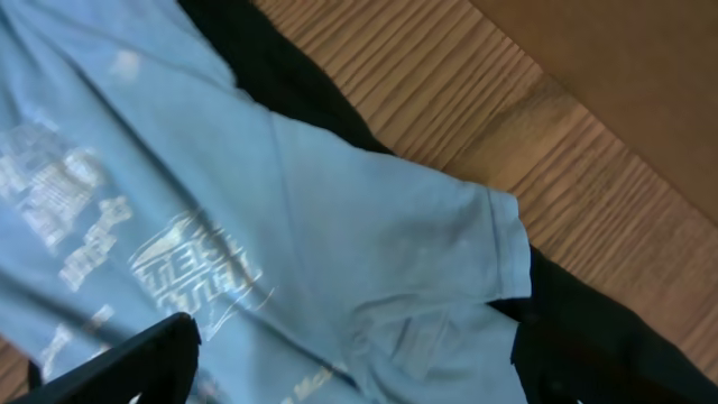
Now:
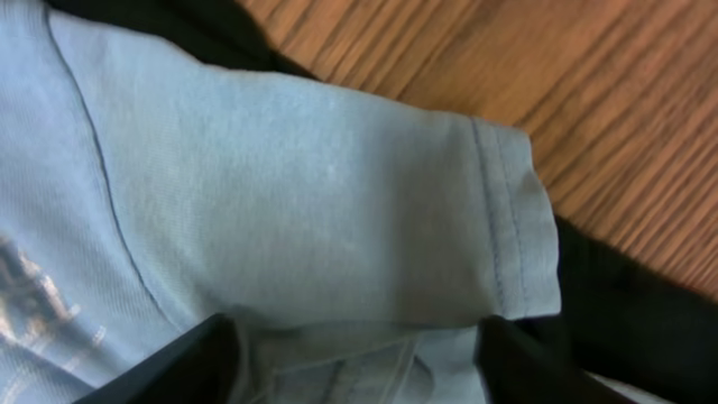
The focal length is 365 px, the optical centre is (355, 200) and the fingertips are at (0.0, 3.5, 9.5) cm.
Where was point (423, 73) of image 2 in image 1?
[457, 157]
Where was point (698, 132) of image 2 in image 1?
[607, 205]
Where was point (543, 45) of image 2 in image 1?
[523, 148]
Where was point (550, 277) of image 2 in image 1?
[526, 275]
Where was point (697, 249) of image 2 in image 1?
[609, 273]
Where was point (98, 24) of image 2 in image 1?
[293, 120]
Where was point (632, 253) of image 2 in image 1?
[573, 272]
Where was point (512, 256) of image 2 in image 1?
[506, 262]
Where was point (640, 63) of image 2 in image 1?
[575, 164]
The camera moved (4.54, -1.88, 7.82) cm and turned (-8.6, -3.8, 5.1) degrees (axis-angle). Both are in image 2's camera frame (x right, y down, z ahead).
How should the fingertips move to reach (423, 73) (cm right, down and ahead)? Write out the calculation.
Match in image 1: (457, 157)
Lens distortion: small
With the camera's turn undone = (457, 157) rotated by (8.6, 3.8, -5.1) degrees = (480, 88)
Parallax in x = 480 − 423 = 57 px
Pixels from centre = 480 − 355 = 125 px
Depth = (focal length × move right − pixels from centre × move ahead) ÷ parallax = (365 × 4.54 − 125 × 7.82) ÷ 57 = (1657.1 − 977.5) ÷ 57 = 679.6 ÷ 57 = 11.9 cm
Right of the camera = (x − centre x) × depth ÷ focal length = (423 − 355) × 11.9 ÷ 365 = 2.2 cm
Down from the camera = (y − centre y) × depth ÷ focal length = (73 − 200) × 11.9 ÷ 365 = -4.1 cm
From the fingertips = (right, down, depth) − fingertips = (2.2, -4.1, 11.9) − (0.0, 3.5, 9.5) = (2.2, -7.6, 2.4) cm
Between the fingers? no
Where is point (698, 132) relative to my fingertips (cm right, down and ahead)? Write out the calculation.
Match in image 1: (607, 205)
Lens distortion: small
With the camera's turn undone = (607, 205) rotated by (8.6, 3.8, -5.1) degrees = (645, 124)
Parallax in x = 645 − 698 = -53 px
Pixels from centre = 645 − 355 = 290 px
Depth = (focal length × move right − pixels from centre × move ahead) ÷ parallax = (365 × 4.54 − 290 × 7.82) ÷ (-53) = (1657.1 − 2267.8) ÷ (-53) = -610.7 ÷ (-53) = 11.5 cm
Right of the camera = (x − centre x) × depth ÷ focal length = (698 − 355) × 11.5 ÷ 365 = 10.8 cm
Down from the camera = (y − centre y) × depth ÷ focal length = (132 − 200) × 11.5 ÷ 365 = -2.1 cm
From the fingertips = (right, down, depth) − fingertips = (10.8, -2.1, 11.5) − (0.0, 3.5, 9.5) = (10.8, -5.6, 2.0) cm
Between the fingers? no
